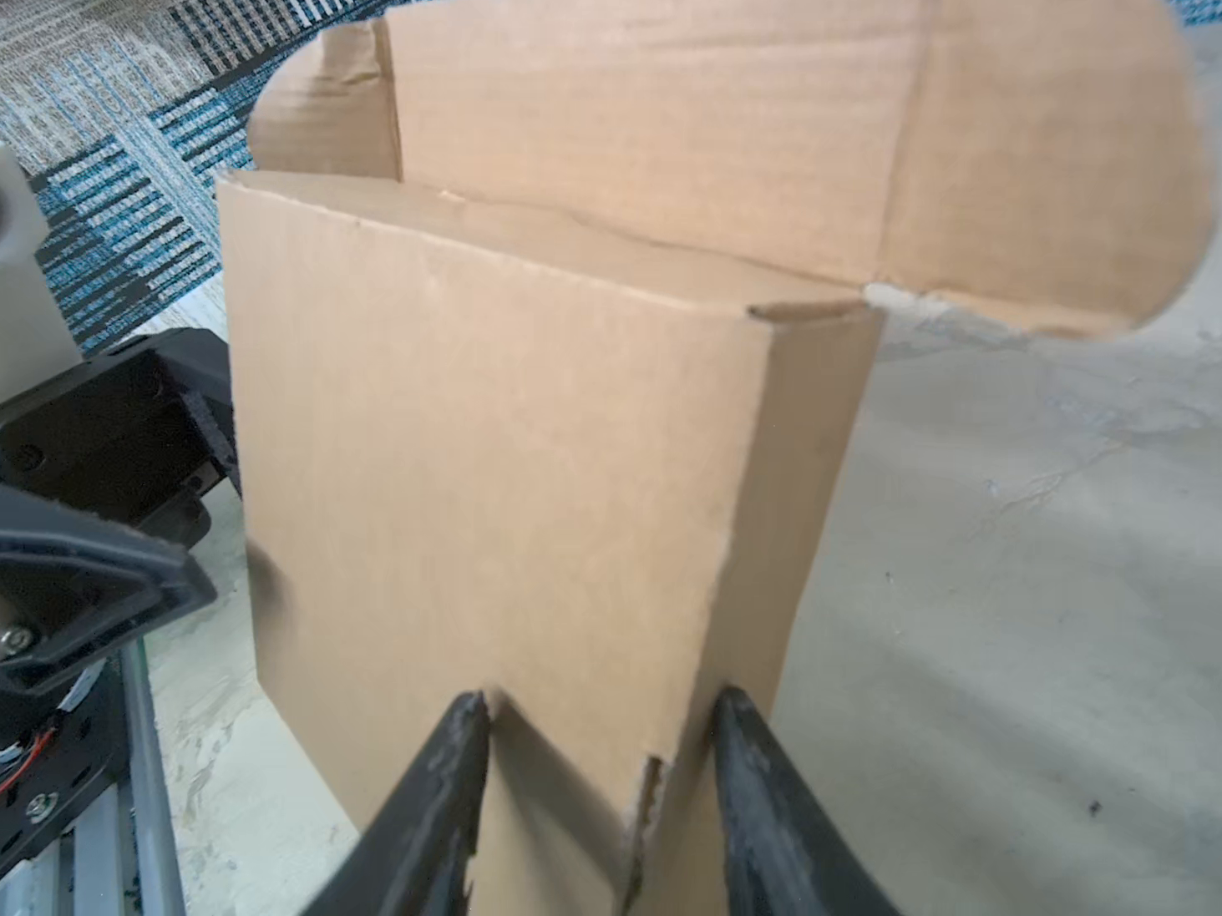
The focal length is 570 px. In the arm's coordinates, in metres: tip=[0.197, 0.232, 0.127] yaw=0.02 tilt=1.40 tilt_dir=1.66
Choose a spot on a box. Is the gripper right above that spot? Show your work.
Box: at (593, 187)
Going straight down, the gripper lands at: (592, 731)
Error right in the picture ~ 0.025 m
Error up in the picture ~ 0.061 m
Picture right, in the arm's axes = (cos(yaw), sin(yaw)) = (cos(0.02), sin(0.02)) = (1.000, 0.020)
Picture up, in the arm's axes = (-sin(yaw), cos(yaw)) = (-0.020, 1.000)
Move = error right * picture right + error up * picture up = 0.025 * (1.000, 0.020) + 0.061 * (-0.020, 1.000) = (0.024, 0.061) m
New position = tip + move = (0.197, 0.232) + (0.024, 0.061) = (0.221, 0.293) m
Length of the move = sqrt(0.024**2 + 0.061**2) = 0.066 m
Lined up (within 0.02 m)? 0.066 >= 0.02, so no
